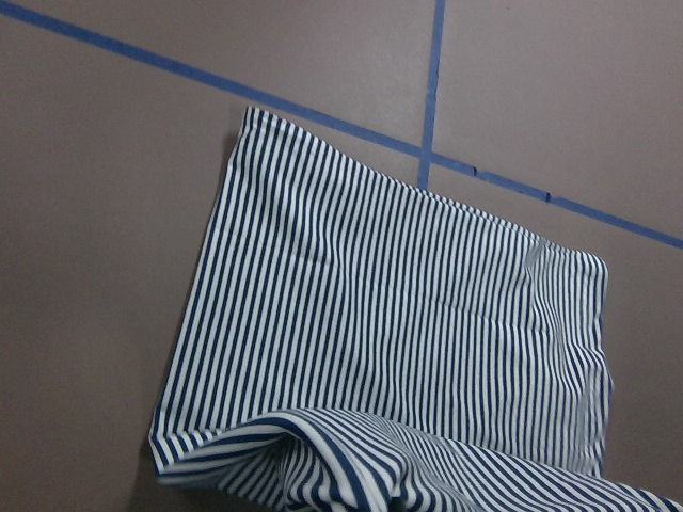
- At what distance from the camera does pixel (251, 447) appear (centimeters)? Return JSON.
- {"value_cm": 27.2}
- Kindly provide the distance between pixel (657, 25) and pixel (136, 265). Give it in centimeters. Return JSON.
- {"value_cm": 62.2}
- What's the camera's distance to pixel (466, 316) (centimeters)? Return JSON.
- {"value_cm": 39.2}
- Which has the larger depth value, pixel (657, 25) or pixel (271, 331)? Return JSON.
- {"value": "pixel (657, 25)"}
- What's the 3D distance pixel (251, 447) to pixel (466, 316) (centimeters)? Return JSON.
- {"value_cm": 19.9}
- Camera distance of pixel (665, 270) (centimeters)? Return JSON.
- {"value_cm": 48.4}
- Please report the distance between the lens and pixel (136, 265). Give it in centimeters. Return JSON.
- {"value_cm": 31.8}
